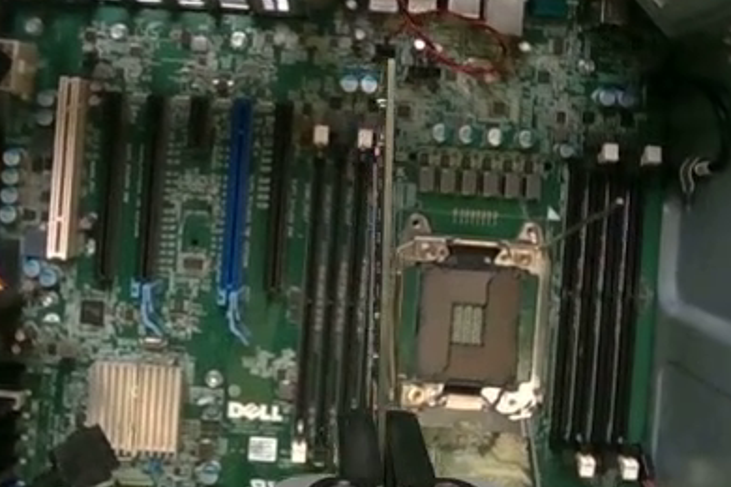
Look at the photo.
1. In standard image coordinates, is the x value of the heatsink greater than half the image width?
no
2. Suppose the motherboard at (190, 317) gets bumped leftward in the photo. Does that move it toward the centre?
no
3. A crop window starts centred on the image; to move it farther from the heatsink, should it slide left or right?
right
